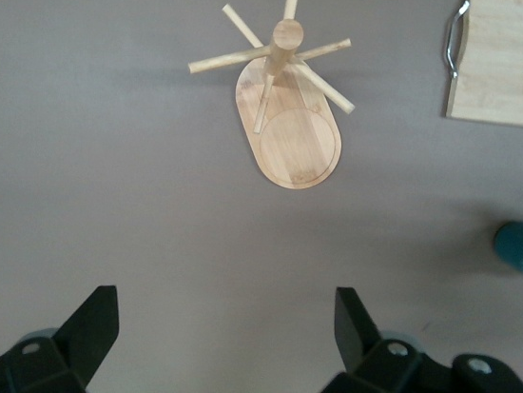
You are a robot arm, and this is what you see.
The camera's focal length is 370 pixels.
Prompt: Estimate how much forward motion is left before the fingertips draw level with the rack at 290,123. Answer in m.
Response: 0.424 meters

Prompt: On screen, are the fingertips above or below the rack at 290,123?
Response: below

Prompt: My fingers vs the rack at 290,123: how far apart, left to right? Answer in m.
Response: right 0.074 meters

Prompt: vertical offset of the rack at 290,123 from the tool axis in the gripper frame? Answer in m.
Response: up 0.097 meters

